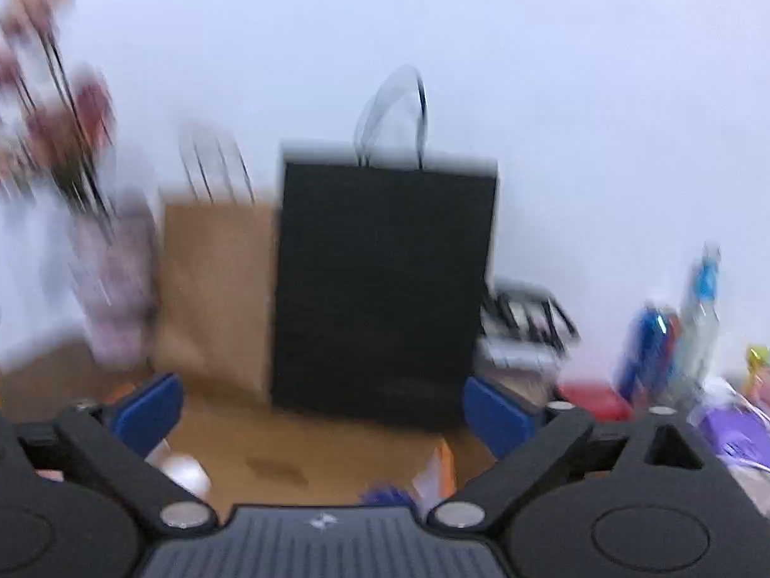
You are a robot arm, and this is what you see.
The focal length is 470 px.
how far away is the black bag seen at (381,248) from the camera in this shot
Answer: 0.52 m
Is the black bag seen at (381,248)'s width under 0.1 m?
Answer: no
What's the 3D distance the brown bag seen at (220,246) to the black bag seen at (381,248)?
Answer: 0.23 m
